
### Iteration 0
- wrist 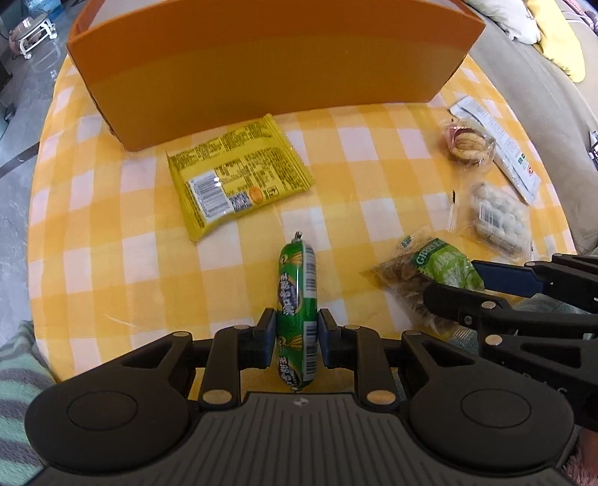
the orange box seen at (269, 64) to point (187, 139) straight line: 8.4 centimetres
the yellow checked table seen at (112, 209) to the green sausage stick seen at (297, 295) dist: 14.6 centimetres
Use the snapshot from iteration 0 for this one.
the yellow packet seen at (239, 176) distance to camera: 17.4 centimetres
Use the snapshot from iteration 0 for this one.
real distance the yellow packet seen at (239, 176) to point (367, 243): 9.7 centimetres

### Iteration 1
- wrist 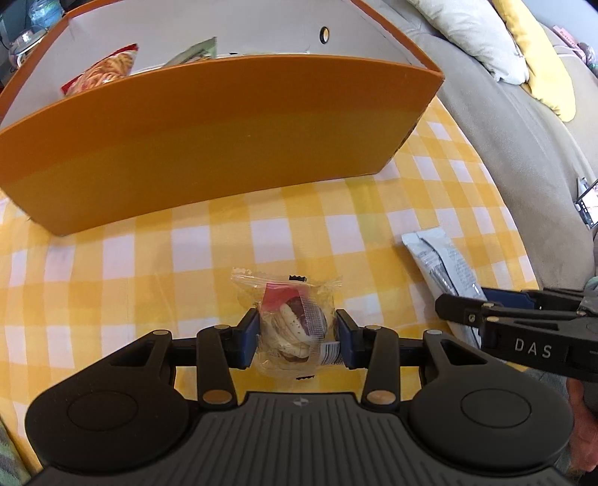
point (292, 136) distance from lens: 16.1 centimetres
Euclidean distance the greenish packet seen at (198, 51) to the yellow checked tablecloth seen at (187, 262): 14.2 centimetres
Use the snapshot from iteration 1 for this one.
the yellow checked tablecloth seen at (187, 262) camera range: 17.8 centimetres
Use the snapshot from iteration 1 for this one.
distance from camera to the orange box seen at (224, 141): 14.7 centimetres
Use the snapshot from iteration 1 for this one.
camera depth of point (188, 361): 9.2 centimetres
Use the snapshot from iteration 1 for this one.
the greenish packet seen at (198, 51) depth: 13.6 centimetres
